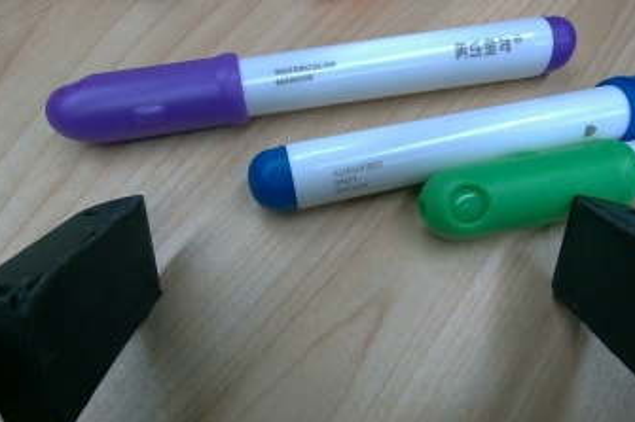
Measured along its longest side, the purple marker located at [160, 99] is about 13.4 cm.
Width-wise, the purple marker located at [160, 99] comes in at 1.4 cm.
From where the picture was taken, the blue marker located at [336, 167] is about 9.2 cm away.
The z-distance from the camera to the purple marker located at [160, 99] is 9.8 cm.
